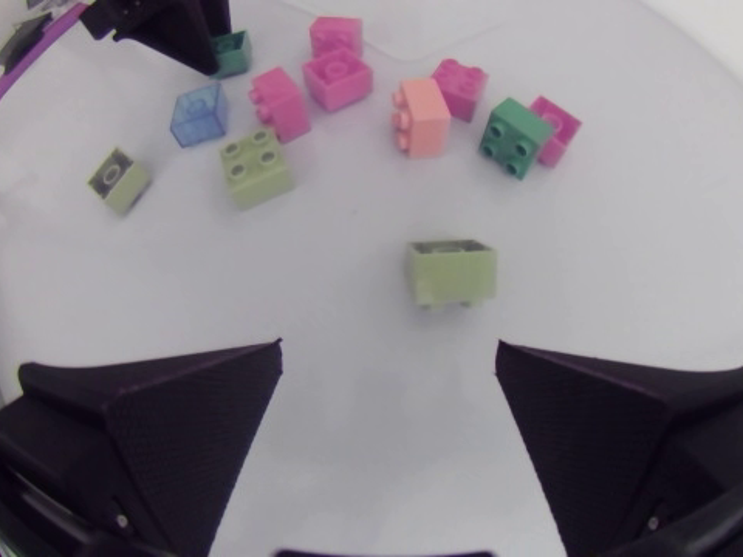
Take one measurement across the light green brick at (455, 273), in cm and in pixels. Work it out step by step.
Actual span ≈ 3.2 cm
Endpoints: (409, 273), (496, 273)
Span in pixels = 496 - 409 = 87 px
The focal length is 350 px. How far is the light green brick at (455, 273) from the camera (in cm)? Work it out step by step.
Distance from the camera = focal length × actual span / span in pixels = 350 × 3.2 / 87 = 12.9 cm
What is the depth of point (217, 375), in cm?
6.5
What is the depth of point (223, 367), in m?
0.068
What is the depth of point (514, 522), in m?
0.118
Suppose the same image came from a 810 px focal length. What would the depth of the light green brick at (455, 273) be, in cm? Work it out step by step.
Distance from the camera = focal length × actual span / span in pixels = 810 × 3.2 / 87 = 29.8 cm
